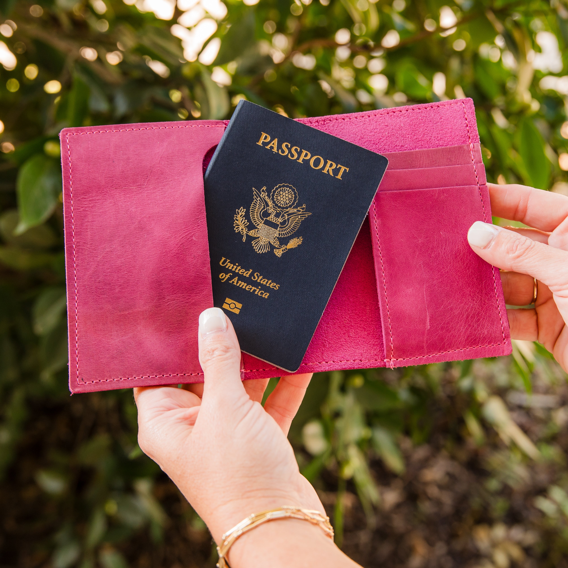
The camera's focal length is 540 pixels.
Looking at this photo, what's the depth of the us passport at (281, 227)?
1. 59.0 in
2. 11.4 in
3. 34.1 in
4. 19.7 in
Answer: 2
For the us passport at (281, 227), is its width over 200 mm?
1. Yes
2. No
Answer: 2
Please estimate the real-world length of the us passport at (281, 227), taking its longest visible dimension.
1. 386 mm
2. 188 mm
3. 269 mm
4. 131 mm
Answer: 4
